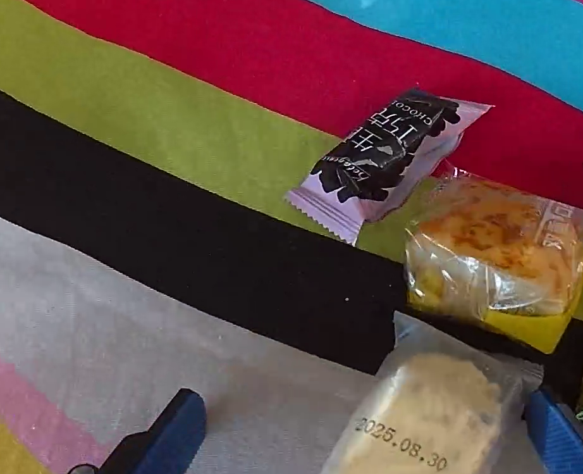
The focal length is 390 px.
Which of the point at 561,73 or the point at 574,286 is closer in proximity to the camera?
the point at 574,286

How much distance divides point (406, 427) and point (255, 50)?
159 millimetres

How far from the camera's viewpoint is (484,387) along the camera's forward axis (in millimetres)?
90

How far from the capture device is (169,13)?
0.506 ft

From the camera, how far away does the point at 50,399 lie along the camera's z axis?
122mm

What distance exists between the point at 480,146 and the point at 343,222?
0.078 meters

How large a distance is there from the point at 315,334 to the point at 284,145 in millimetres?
77

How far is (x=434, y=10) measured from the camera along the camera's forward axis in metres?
0.163

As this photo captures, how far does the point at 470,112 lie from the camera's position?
0.454 ft

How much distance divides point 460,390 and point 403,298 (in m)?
0.045

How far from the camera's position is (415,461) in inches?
3.10

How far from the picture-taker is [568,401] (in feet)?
0.315

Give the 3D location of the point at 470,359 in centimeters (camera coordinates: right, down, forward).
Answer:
(5.0, 3.4, 9.7)

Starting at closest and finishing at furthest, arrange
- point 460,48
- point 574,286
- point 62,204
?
1. point 574,286
2. point 62,204
3. point 460,48

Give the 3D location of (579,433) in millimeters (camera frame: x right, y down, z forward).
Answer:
(66, 46, 64)

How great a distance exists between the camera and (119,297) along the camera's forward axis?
144 mm
